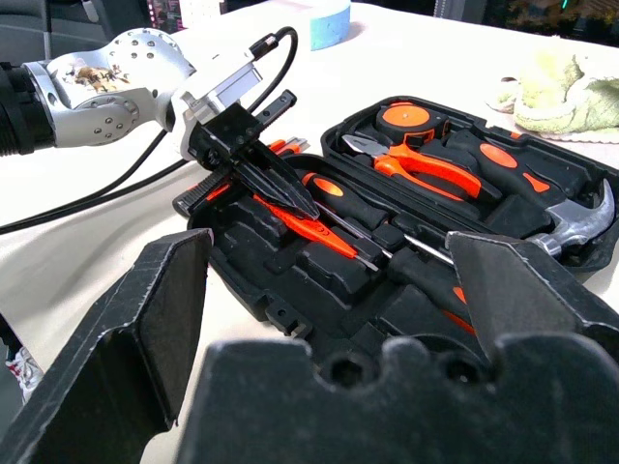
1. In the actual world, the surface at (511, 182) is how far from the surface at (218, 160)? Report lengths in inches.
Straight line: 8.9 inches.
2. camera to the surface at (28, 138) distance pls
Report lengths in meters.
Maybe 0.249 meters.
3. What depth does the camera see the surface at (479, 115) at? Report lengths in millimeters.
425 millimeters or so.
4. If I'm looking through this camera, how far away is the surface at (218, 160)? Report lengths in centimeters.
Around 29.2 centimeters.
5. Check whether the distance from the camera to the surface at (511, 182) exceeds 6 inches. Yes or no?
yes
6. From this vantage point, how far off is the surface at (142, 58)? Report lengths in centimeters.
The surface at (142, 58) sits about 27.1 centimeters away.
